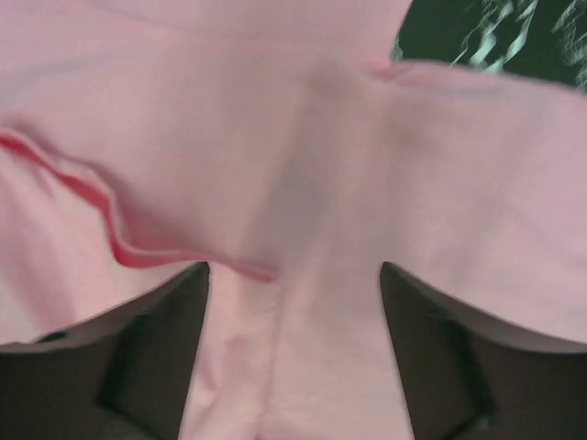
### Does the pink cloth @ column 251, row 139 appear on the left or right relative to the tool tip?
Left

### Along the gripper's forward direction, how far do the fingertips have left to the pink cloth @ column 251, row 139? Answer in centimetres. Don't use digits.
Seven centimetres

